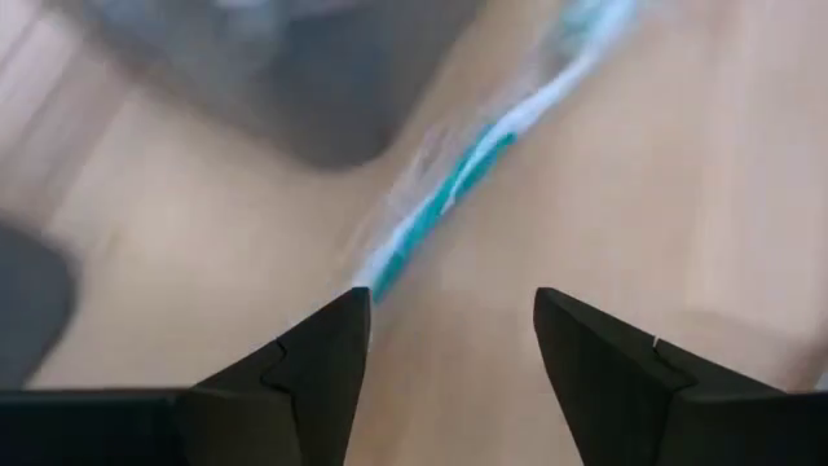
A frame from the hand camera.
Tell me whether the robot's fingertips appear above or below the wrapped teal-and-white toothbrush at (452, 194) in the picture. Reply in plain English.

In the picture, the robot's fingertips are below the wrapped teal-and-white toothbrush at (452, 194).

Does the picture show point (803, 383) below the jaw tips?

Yes.

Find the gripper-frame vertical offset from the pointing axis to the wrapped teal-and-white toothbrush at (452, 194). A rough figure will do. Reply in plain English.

In the end effector's frame, the vertical correction needed to align with the wrapped teal-and-white toothbrush at (452, 194) is 2 cm up.

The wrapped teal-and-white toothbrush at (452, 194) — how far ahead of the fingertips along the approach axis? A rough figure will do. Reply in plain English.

Projected onto the approach axis, the distance from the fingertips to the wrapped teal-and-white toothbrush at (452, 194) comes to 3 cm.

